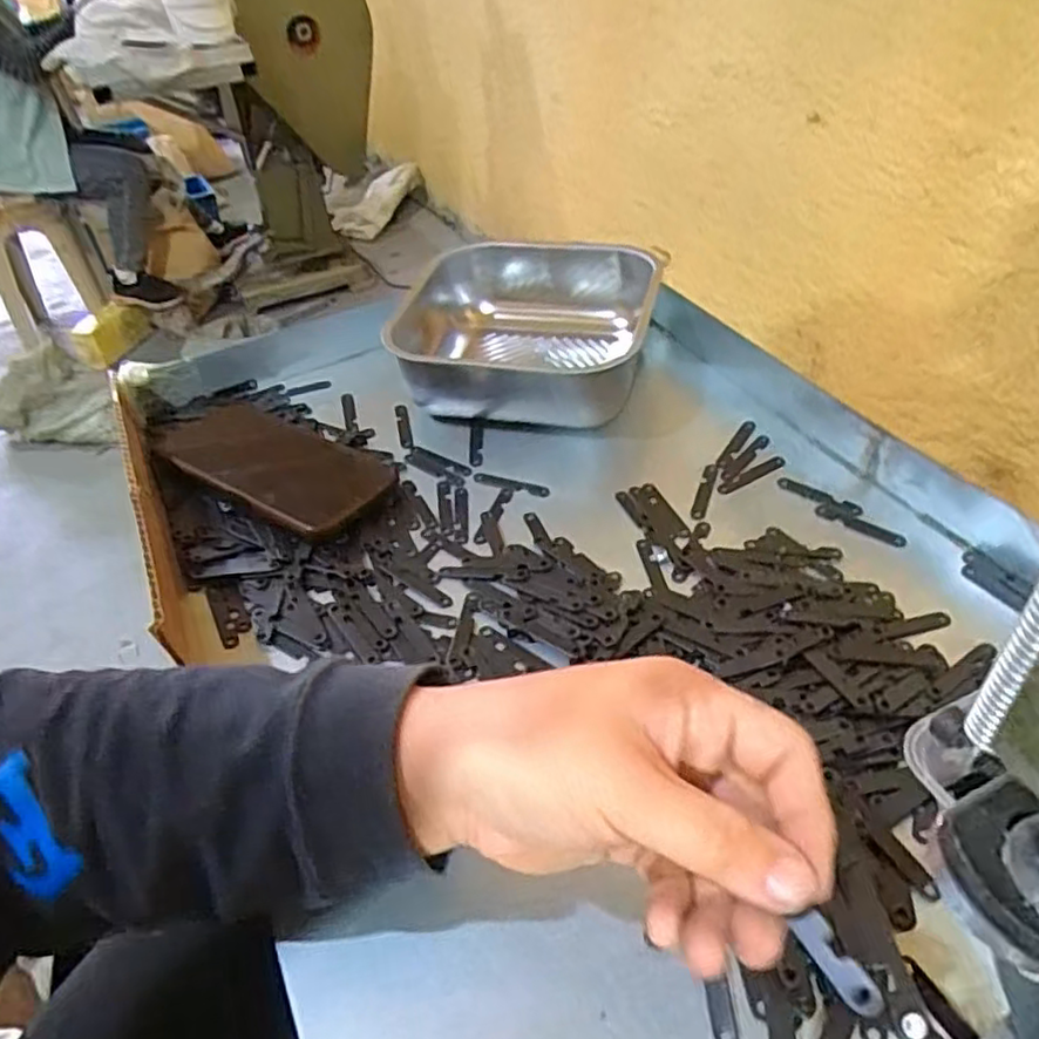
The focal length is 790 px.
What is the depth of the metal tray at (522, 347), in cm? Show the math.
Opposite edges: (383, 335), (646, 335)
Actual size ≈ 20.0 cm
Apparent size = 646 - 383 = 263 px
Distance = focal length × actual size / apparent size = 790 × 20.0 / 263 = 60.1 cm
